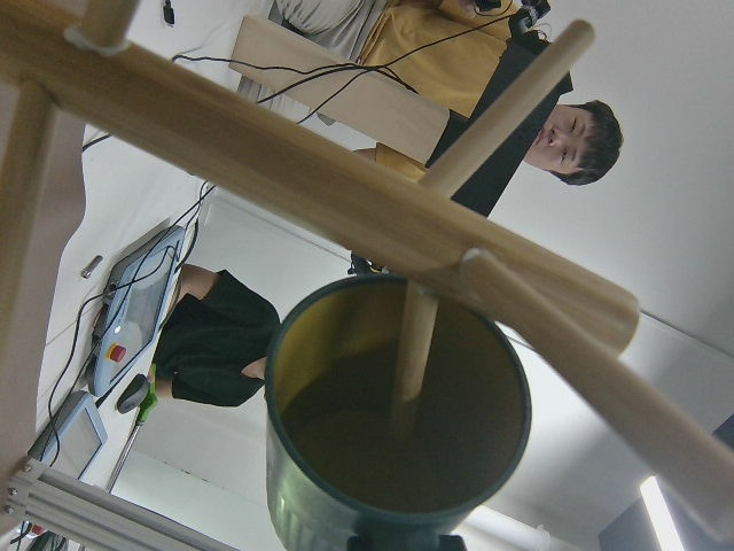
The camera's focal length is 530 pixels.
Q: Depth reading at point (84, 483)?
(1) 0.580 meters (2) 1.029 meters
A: 1
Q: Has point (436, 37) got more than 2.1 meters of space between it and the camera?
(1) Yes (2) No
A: 2
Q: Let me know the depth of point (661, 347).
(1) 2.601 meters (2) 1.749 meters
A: 1
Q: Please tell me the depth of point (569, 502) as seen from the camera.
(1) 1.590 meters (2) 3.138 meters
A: 2
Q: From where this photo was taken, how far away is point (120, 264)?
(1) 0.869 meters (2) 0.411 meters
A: 1
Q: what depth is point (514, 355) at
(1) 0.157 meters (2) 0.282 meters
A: 1
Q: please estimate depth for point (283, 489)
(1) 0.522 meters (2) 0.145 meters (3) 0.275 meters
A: 2
